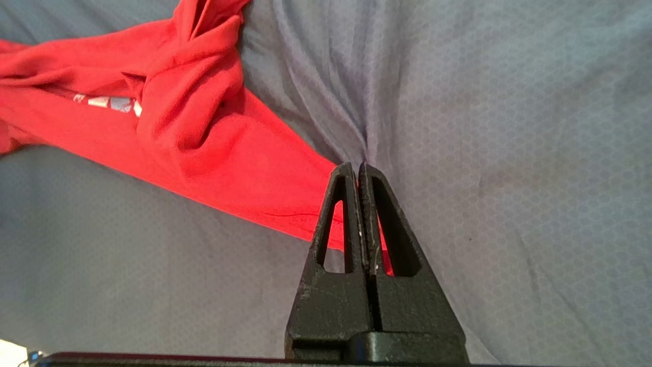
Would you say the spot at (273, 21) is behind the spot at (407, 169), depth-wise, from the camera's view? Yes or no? yes
